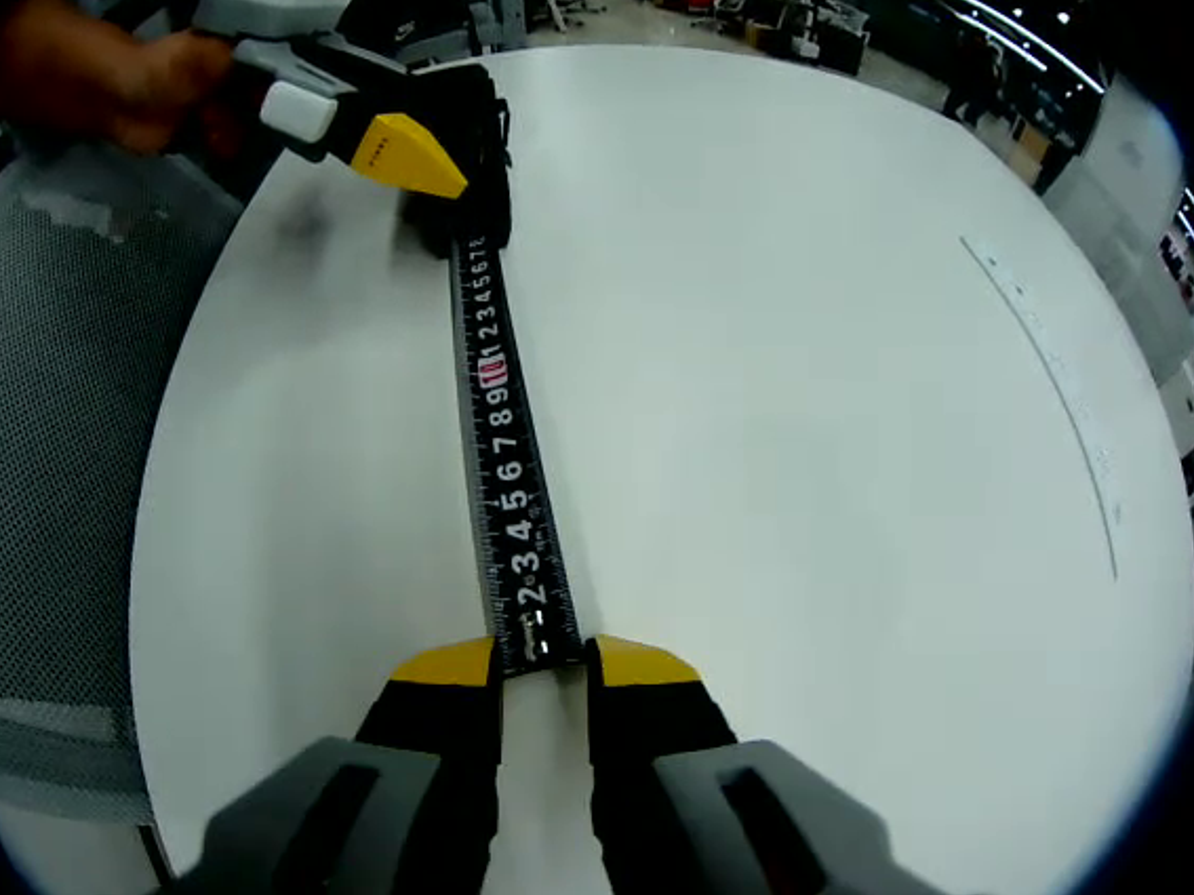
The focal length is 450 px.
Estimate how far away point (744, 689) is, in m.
0.116
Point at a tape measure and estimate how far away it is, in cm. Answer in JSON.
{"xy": [521, 561], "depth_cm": 12.7}
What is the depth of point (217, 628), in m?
0.130
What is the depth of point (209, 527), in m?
0.150
